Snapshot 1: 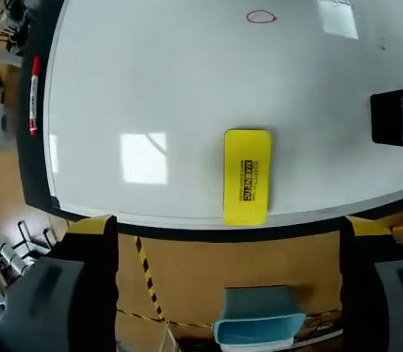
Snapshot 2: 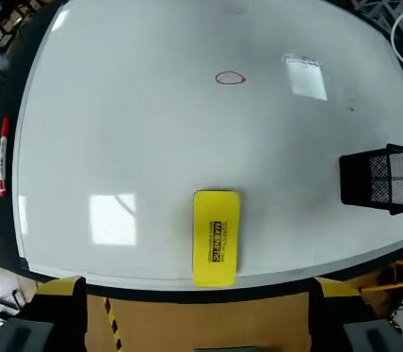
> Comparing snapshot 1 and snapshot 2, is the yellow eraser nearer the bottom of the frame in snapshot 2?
yes
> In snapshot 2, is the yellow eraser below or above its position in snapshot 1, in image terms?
below
